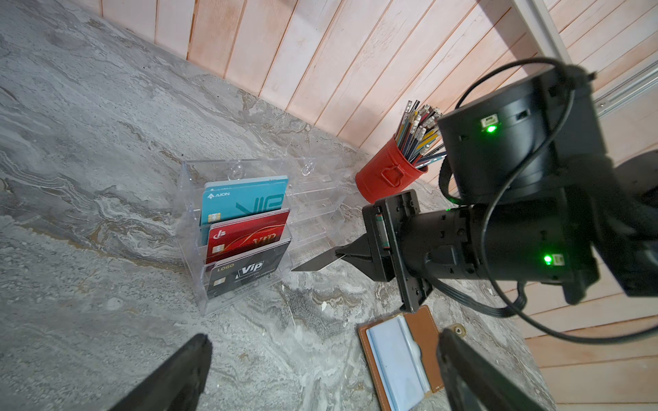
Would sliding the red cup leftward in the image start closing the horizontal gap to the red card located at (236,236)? yes
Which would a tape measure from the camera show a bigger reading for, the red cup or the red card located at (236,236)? the red cup
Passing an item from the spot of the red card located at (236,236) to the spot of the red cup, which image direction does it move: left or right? right
